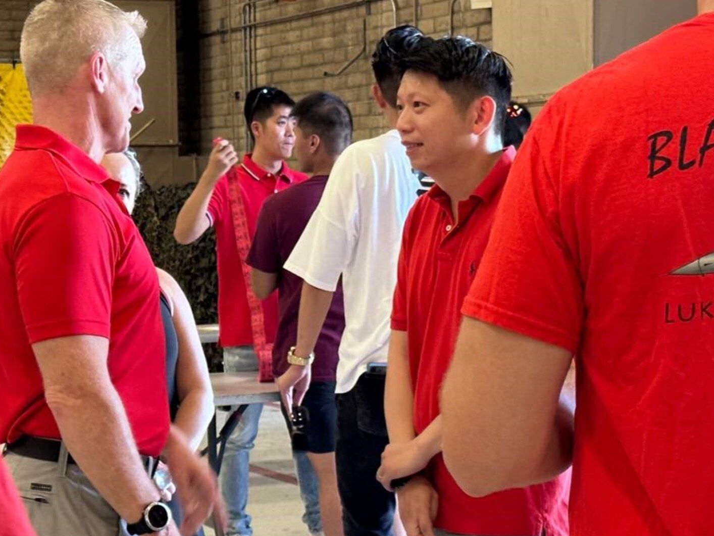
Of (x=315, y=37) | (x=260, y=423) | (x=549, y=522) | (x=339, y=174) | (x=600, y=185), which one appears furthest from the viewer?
(x=315, y=37)

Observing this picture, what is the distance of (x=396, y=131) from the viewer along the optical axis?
11.9 ft

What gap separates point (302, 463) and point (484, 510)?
105 inches

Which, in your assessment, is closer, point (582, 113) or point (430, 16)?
point (582, 113)

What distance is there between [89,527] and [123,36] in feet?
2.94

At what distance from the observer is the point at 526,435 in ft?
4.16

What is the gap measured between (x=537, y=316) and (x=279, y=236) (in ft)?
10.5

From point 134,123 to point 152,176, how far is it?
0.54 m

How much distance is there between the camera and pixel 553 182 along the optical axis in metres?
1.22

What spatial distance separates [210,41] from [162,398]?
9970mm

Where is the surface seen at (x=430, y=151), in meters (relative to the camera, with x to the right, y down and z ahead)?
(0.15, -0.24, 2.53)

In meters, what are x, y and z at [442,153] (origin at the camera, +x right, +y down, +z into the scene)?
(0.18, -0.24, 2.52)

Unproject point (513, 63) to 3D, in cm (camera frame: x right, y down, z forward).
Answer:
(79, -103, 609)

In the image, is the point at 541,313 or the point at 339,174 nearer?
the point at 541,313

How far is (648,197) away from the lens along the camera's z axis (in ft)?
3.87

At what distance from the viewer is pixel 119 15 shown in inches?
88.7

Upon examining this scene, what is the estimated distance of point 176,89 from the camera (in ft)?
38.9

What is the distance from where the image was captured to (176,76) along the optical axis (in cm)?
1191

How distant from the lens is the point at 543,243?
1.23 m

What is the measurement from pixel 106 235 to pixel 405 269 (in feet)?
2.46

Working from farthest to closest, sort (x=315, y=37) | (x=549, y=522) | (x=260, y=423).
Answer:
(x=315, y=37), (x=260, y=423), (x=549, y=522)

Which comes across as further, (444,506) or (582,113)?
(444,506)

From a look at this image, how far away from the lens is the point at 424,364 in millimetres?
2363
